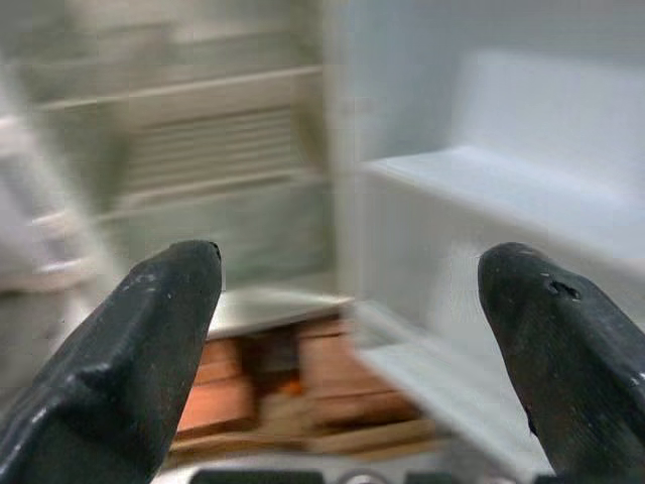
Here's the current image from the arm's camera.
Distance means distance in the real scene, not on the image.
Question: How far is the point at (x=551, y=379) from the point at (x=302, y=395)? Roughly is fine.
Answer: 0.85 metres

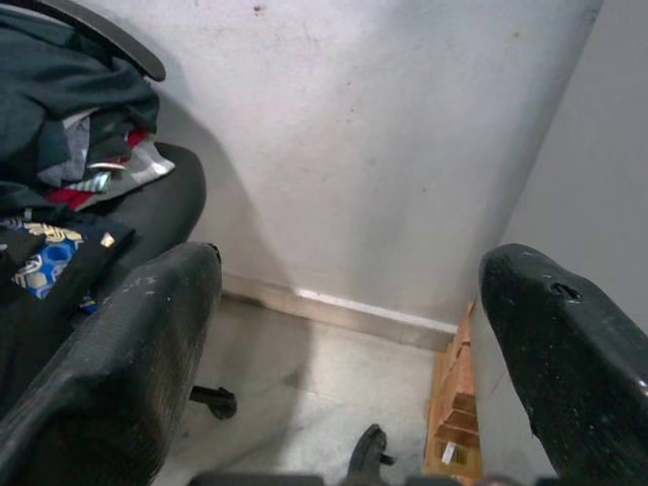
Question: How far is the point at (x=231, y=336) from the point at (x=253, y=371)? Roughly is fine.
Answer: 0.10 metres

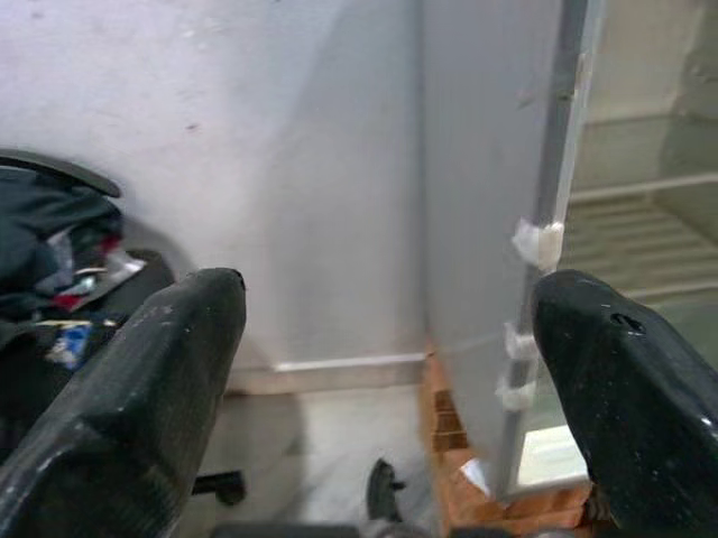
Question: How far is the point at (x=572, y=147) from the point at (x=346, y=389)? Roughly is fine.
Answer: 0.86 metres

